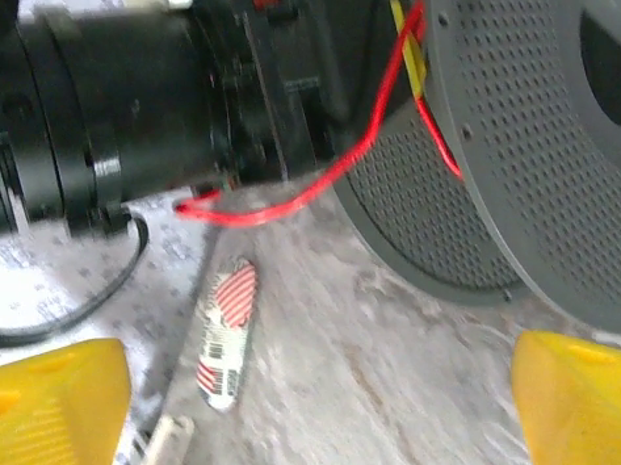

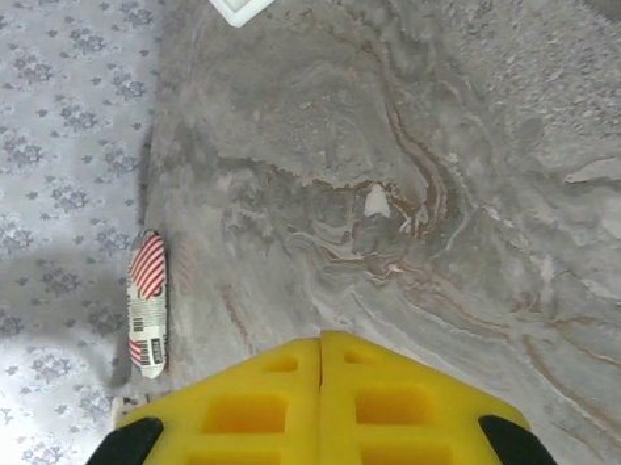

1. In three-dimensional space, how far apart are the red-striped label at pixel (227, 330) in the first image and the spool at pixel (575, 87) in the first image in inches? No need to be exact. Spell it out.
Nineteen inches
